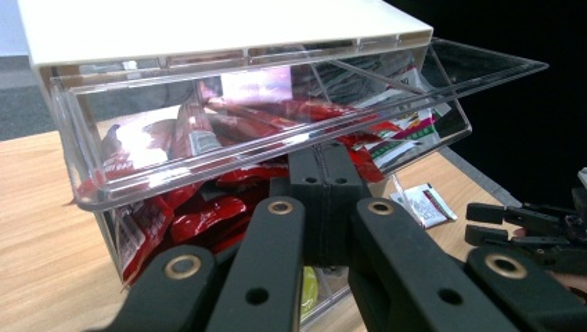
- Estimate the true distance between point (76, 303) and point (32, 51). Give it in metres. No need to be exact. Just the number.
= 0.26
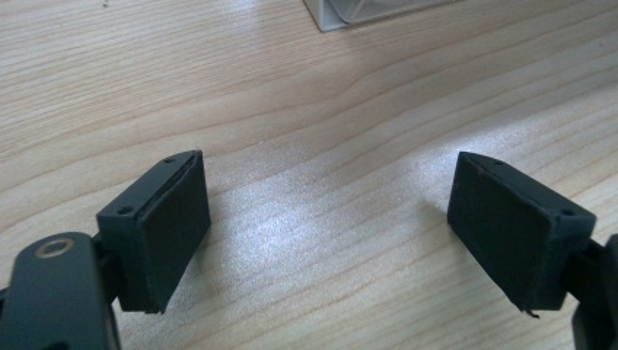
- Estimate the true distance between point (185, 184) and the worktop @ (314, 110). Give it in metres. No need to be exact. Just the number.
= 0.06
